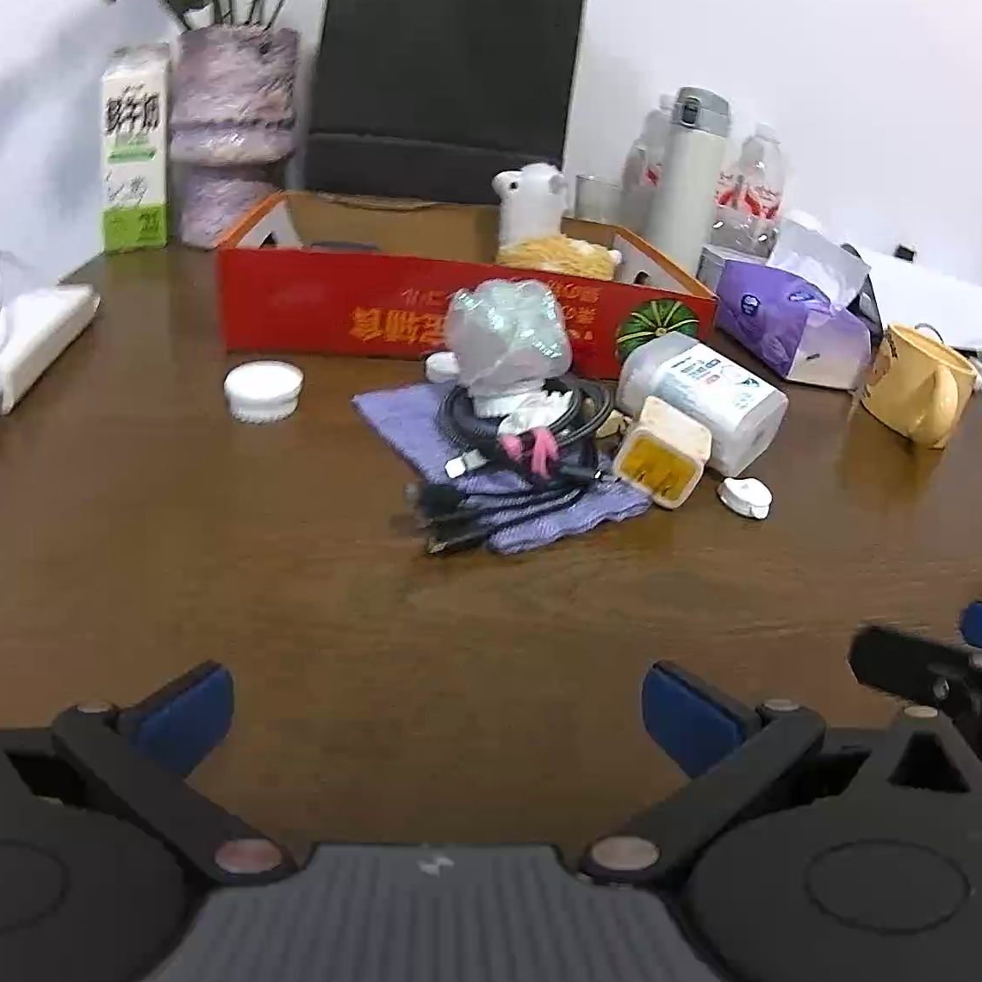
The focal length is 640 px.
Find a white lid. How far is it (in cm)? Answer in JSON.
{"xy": [264, 386], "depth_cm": 32.1}
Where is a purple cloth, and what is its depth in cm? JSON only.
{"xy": [514, 505], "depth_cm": 27.0}
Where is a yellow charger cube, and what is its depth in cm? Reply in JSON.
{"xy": [663, 461], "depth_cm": 28.5}
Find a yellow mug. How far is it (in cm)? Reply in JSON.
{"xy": [913, 386], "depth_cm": 40.7}
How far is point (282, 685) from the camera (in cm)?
19.5
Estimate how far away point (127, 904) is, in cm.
4.7
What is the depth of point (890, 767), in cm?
6.6
